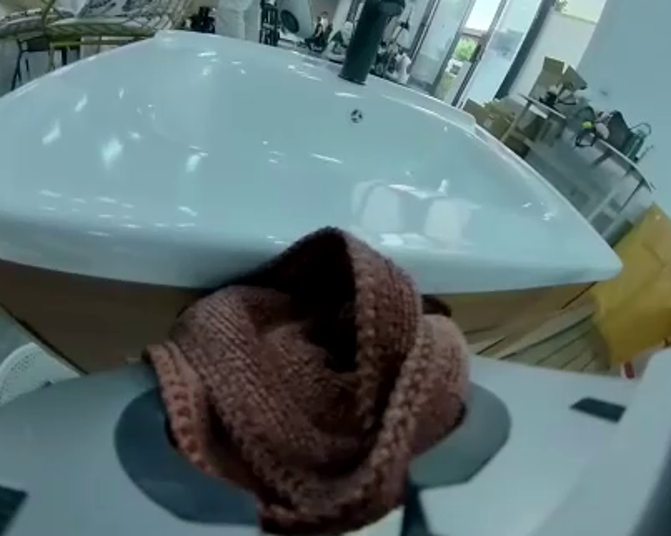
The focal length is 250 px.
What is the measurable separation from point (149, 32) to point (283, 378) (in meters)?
0.72

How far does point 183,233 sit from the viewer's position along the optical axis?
0.266 ft

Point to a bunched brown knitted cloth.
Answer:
(305, 393)

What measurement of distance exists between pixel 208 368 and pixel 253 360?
0.01m

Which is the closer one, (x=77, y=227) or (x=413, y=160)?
(x=77, y=227)

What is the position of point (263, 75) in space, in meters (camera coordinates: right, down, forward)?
(-0.079, -0.217, 0.224)

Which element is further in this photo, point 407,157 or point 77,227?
point 407,157

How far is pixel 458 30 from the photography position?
236.7 centimetres

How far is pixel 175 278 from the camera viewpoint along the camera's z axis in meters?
0.09

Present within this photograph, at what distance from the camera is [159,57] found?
0.477 ft

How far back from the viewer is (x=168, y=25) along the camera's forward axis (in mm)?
364

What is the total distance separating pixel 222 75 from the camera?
0.621 ft

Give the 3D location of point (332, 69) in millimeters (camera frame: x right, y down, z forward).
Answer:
(1, -284, 290)

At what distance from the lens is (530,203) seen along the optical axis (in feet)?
0.87

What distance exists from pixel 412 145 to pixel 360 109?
9.6 cm

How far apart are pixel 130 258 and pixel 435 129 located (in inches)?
15.87

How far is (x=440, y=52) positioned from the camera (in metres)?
2.72
